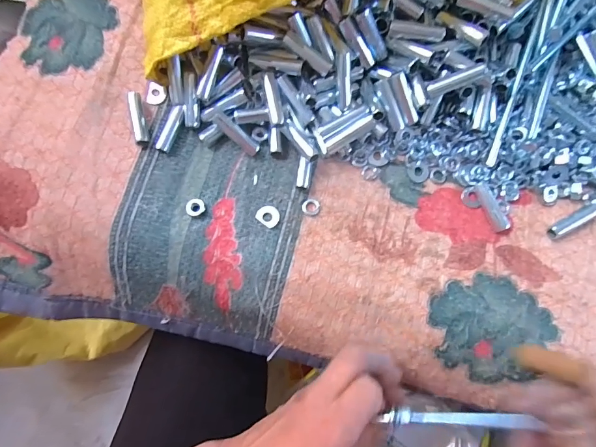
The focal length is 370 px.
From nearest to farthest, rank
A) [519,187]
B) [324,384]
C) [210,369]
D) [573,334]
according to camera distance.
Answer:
1. [324,384]
2. [573,334]
3. [519,187]
4. [210,369]

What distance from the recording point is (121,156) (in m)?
0.293

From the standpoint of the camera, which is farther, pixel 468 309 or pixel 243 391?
pixel 243 391

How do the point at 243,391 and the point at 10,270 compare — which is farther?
the point at 243,391

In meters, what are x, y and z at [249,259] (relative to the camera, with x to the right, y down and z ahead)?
(-0.038, 0.028, 0.287)

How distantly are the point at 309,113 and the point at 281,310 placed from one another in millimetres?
160

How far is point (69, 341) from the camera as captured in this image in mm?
629

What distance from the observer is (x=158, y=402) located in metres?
0.411

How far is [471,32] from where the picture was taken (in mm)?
282

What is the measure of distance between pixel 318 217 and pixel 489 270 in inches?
5.68

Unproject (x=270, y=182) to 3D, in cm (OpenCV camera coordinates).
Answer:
(-2.2, -3.4, 30.4)

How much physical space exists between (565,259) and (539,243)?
0.073 feet

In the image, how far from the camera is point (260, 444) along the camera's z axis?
24.4cm

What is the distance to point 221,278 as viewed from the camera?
0.954ft

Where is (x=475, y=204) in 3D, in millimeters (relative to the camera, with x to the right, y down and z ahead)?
(150, -16, 310)

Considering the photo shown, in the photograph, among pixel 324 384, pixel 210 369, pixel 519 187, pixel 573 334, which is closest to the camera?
pixel 324 384

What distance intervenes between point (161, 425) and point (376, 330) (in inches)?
11.11

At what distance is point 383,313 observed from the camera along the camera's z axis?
28.7 centimetres

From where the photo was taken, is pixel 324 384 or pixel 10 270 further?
pixel 10 270

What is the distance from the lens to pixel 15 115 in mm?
295

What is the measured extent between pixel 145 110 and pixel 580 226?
370 millimetres

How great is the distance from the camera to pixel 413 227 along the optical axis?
304mm

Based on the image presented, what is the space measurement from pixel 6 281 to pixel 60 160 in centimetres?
11.3
